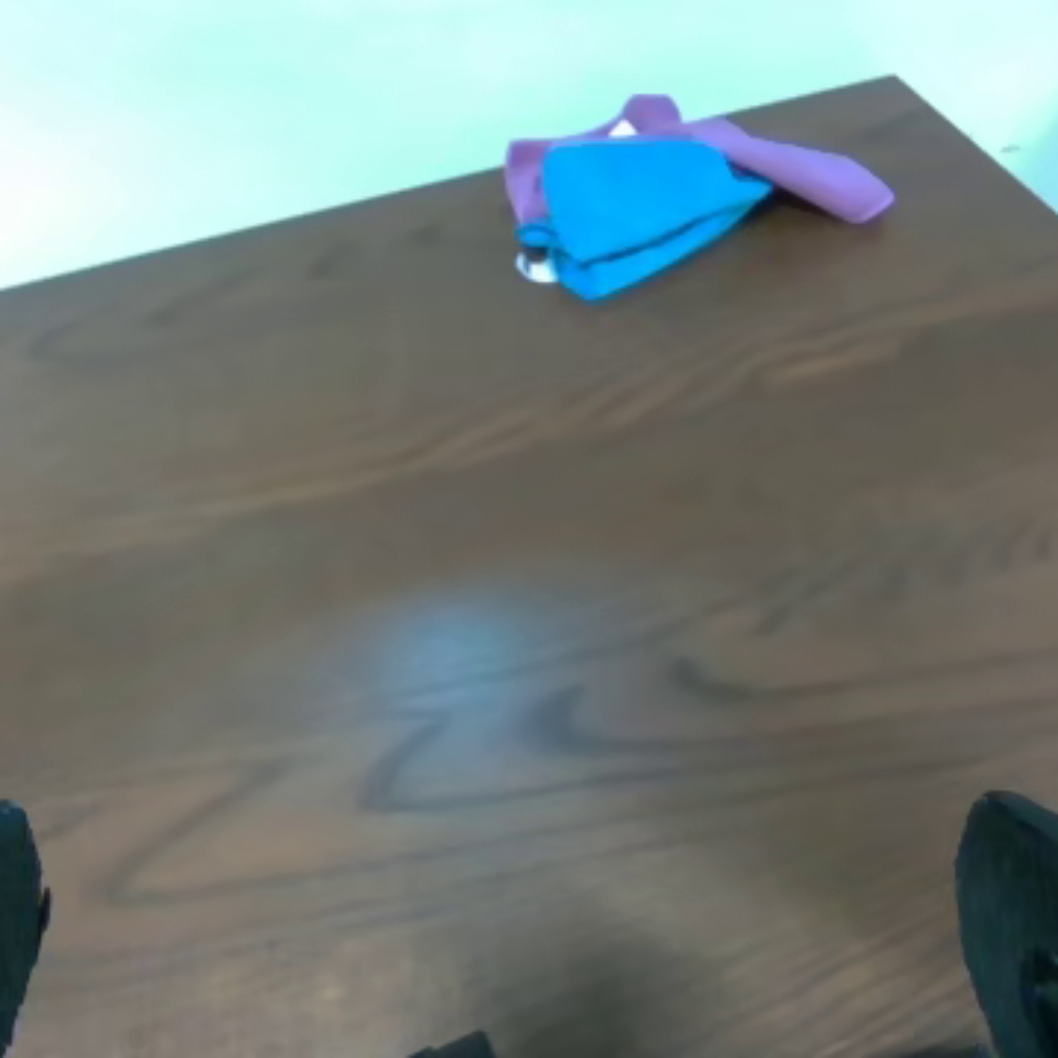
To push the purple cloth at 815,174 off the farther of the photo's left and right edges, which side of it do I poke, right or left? right
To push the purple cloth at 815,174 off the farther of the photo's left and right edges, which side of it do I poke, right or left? right
